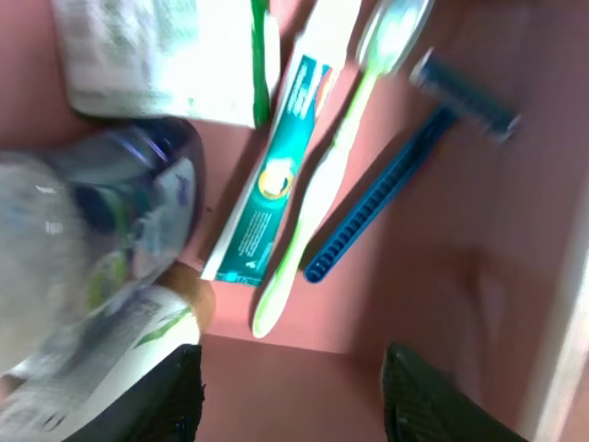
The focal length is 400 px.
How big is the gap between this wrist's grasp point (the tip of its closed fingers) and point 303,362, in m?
0.134

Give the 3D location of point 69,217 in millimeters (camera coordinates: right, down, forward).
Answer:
(-67, -1, 117)

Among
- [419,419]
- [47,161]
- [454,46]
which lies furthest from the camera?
[454,46]

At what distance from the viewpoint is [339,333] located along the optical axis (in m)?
0.224

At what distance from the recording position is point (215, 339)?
0.237 m

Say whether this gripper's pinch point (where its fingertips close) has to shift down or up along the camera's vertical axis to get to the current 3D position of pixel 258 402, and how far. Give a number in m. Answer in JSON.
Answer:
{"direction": "down", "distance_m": 0.054}

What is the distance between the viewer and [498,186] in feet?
0.575

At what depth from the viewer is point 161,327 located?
181 millimetres

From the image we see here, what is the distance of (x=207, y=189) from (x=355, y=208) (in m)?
0.077

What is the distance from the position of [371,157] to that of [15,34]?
152 millimetres

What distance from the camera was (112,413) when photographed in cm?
6.1

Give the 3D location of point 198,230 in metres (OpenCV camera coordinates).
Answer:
(-0.053, 0.005, 0.219)

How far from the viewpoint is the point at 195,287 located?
21.7 centimetres

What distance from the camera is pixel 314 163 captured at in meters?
0.191

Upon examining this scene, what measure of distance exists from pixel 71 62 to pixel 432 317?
20.9cm

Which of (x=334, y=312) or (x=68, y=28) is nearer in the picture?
(x=68, y=28)

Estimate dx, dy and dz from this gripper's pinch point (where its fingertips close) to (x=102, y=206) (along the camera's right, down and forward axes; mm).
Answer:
(-60, -38, 34)

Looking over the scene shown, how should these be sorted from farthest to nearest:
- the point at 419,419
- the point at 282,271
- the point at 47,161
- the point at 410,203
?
the point at 282,271 > the point at 410,203 > the point at 47,161 > the point at 419,419

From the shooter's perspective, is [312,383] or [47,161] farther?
[312,383]

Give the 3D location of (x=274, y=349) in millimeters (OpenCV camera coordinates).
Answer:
(-12, 75, 232)

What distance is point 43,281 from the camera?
112 millimetres

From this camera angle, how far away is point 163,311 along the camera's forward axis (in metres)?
0.188

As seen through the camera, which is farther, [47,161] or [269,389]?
[269,389]

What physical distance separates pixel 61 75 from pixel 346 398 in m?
0.199

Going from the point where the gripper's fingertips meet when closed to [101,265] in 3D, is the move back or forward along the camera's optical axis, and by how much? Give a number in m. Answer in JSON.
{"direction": "forward", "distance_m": 0.035}

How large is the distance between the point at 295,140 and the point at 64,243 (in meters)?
0.097

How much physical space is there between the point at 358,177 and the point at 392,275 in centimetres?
5.4
